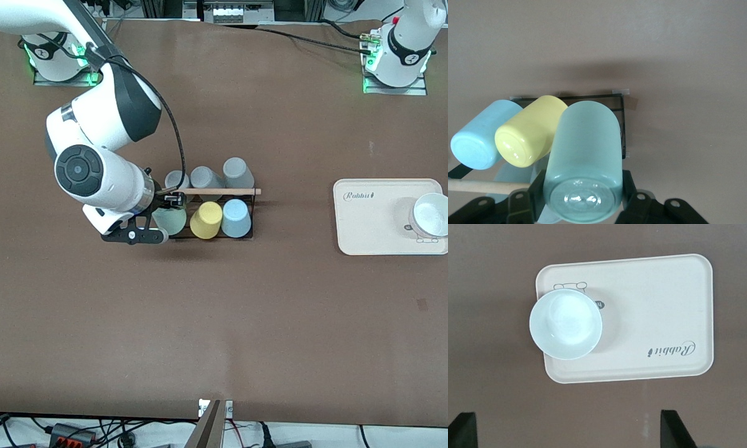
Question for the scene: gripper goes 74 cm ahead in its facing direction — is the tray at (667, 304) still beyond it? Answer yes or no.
No.
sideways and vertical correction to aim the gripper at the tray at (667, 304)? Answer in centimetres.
Right by 14.7 cm, up by 2.0 cm.
